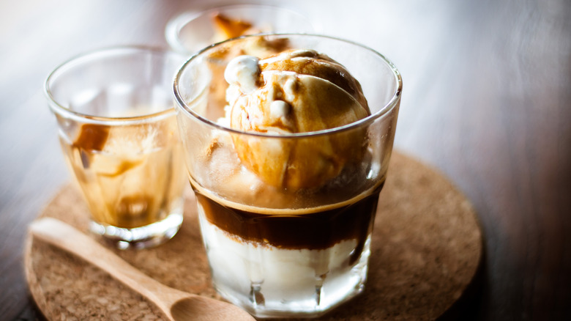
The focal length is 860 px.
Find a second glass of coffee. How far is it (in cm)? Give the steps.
Position in the image: (123, 140)
Endpoints: (102, 49), (145, 245)
Span in the image = √((145 − 102)² + (245 − 49)²) = 201 px
Physical span ≈ 8.8 cm
Depth = focal length × physical span / span in the image = 860 × 8.8 / 201 = 37.7 cm
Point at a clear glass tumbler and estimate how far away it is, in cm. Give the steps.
Position in the image: (294, 215)
Endpoints: (285, 34), (290, 316)
Span in the image = √((290 − 285)² + (316 − 34)²) = 282 px
Physical span ≈ 10.2 cm
Depth = focal length × physical span / span in the image = 860 × 10.2 / 282 = 31.1 cm
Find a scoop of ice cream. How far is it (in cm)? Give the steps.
Position in the image: (295, 111)
Endpoints: (241, 56), (340, 171)
Span in the image = √((340 − 241)² + (171 − 56)²) = 152 px
Physical span ≈ 5.2 cm
Depth = focal length × physical span / span in the image = 860 × 5.2 / 152 = 29.4 cm
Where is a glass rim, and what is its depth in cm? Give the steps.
Position in the image: (311, 133)
Endpoints: (173, 89), (401, 91)
Span in the image = √((401 − 173)² + (91 − 89)²) = 228 px
Physical span ≈ 7.8 cm
Depth = focal length × physical span / span in the image = 860 × 7.8 / 228 = 29.4 cm
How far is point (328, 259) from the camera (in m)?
0.32
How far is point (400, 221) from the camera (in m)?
0.38
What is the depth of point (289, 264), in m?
0.31
